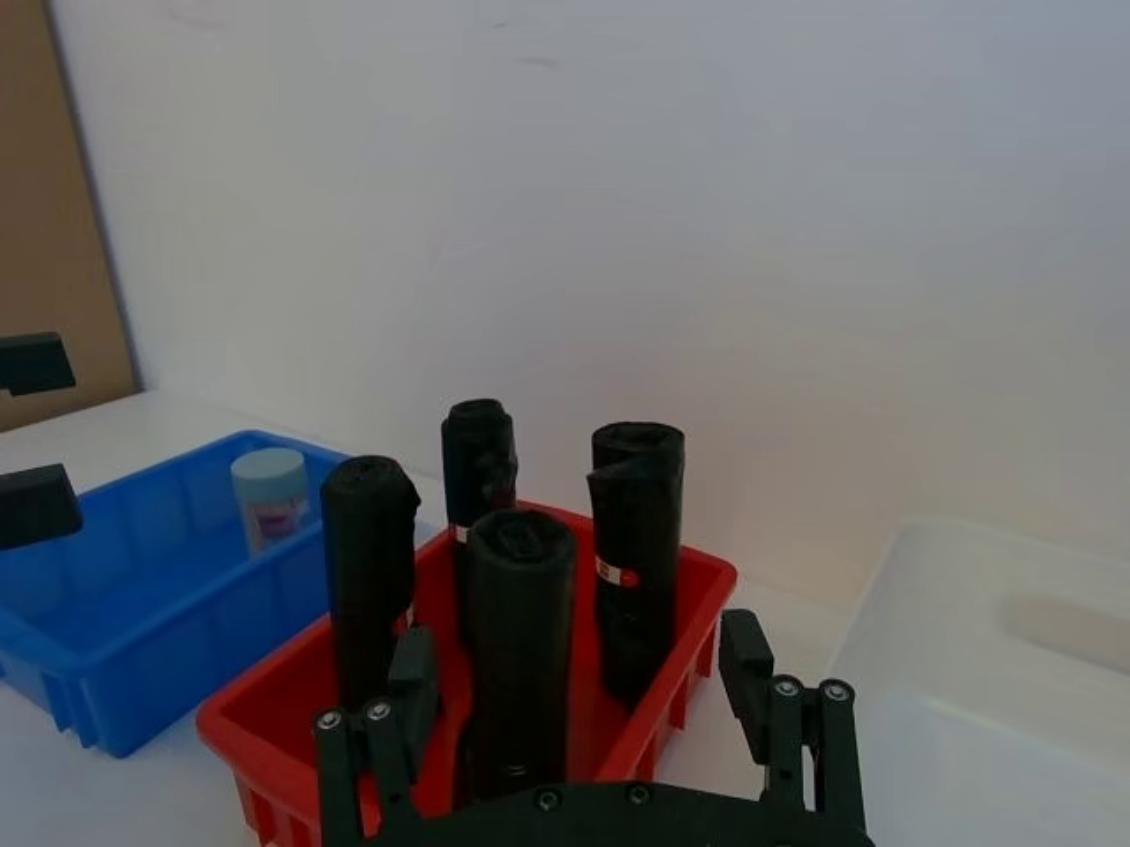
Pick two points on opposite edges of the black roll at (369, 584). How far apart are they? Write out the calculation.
Actual size ~ 3.7 cm
Opposite edges: (329, 584), (414, 584)
Size in the image = 414 - 329 = 85 px
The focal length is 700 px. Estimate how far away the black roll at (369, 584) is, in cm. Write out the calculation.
Depth = focal length * actual size / size in the image = 700 * 3.7 / 85 = 30.5 cm
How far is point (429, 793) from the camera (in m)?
0.347
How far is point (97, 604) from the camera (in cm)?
47.2
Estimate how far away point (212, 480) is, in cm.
55.0
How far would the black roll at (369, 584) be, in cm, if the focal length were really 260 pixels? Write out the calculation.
Depth = focal length * actual size / size in the image = 260 * 3.7 / 85 = 11.3 cm
